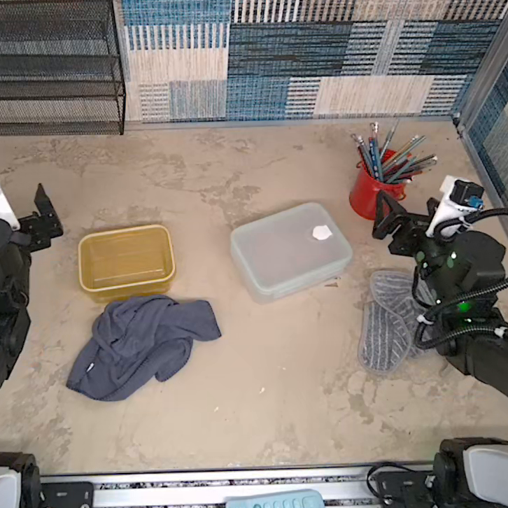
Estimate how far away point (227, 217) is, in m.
1.069
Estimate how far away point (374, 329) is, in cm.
91.4
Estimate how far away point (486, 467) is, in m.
0.616
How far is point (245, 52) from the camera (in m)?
1.127
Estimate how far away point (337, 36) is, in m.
1.110
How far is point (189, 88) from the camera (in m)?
1.198
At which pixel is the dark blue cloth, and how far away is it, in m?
(130, 341), 0.861 m
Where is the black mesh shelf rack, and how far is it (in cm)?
(7, 54), 111.3 cm
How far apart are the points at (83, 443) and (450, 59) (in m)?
1.038
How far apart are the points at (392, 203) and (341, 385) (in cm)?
31.5
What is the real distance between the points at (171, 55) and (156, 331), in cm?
57.9
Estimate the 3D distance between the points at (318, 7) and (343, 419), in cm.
74.7
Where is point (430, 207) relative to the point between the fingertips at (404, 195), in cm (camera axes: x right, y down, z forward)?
4.5, 2.0, 0.6
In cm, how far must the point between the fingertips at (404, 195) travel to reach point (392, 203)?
8.4
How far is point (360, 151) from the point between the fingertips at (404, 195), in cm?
15.3
